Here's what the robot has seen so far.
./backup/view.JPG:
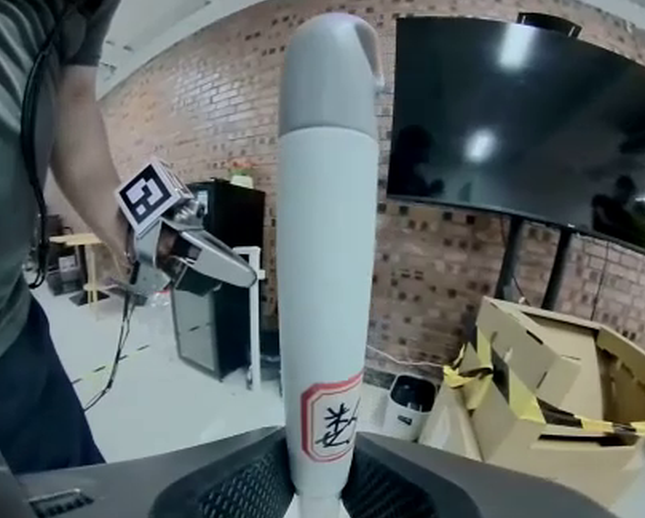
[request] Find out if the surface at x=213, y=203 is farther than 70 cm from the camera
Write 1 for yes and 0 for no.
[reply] 1
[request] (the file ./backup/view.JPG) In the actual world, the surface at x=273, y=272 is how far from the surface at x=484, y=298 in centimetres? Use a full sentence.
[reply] The straight-line distance between the surface at x=273, y=272 and the surface at x=484, y=298 is 122 cm.
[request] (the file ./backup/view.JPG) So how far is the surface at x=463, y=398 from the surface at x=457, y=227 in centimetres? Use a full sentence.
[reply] Between the surface at x=463, y=398 and the surface at x=457, y=227, the distance is 86 cm.
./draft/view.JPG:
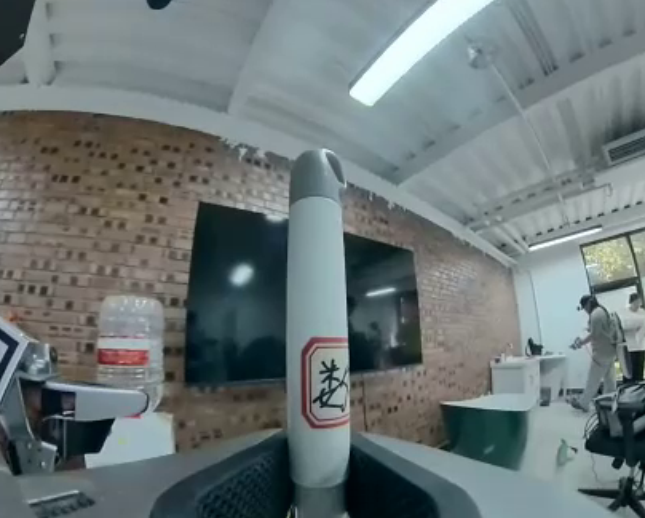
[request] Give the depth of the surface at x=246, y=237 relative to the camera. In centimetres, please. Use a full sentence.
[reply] The camera sees the surface at x=246, y=237 at a depth of 102 cm.
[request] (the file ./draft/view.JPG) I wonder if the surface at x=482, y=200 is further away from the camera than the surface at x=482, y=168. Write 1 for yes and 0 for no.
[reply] 1
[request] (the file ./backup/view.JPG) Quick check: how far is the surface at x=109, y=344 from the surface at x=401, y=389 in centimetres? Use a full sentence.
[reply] The distance from the surface at x=109, y=344 to the surface at x=401, y=389 is 205 cm.
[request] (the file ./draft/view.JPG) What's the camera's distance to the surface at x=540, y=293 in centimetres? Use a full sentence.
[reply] The surface at x=540, y=293 appears at a camera distance of 368 cm.
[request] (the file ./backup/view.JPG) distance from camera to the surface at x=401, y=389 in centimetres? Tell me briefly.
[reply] The camera depth at the surface at x=401, y=389 is 108 cm.
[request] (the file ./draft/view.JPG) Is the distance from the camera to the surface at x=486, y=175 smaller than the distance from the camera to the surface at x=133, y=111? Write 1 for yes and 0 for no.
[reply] 0
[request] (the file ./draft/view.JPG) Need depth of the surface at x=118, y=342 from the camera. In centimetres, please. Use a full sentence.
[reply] Looking through the camera, the surface at x=118, y=342 is about 66 cm away.
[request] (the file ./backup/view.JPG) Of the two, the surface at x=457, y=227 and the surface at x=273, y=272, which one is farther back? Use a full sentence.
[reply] For the surface at x=457, y=227 versus the surface at x=273, y=272, the deeper object is the surface at x=273, y=272.
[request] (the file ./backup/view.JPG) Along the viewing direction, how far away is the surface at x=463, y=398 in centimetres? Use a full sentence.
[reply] The camera is separated from the surface at x=463, y=398 by 47 cm.
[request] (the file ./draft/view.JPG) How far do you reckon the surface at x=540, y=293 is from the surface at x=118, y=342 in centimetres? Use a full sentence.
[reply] Going straight from the surface at x=540, y=293 to the surface at x=118, y=342 covers 576 cm.
